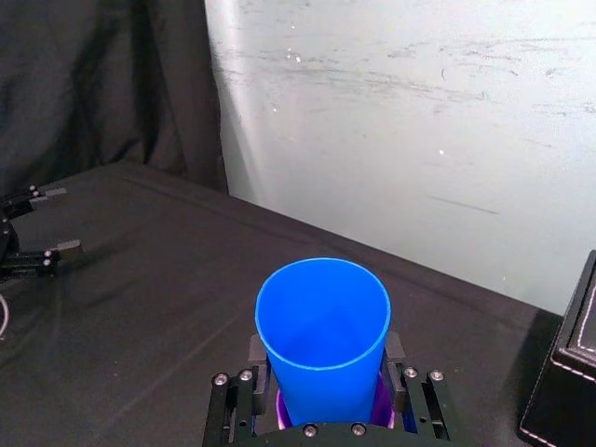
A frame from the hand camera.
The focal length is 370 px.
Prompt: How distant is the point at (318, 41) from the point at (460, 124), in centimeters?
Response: 31.1 cm.

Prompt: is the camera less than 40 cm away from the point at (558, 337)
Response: Yep.

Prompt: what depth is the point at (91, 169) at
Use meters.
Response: 0.789 m.

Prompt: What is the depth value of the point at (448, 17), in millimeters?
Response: 535 mm.

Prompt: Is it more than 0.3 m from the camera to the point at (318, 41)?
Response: Yep.

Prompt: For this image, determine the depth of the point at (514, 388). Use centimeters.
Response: 29.6 cm.

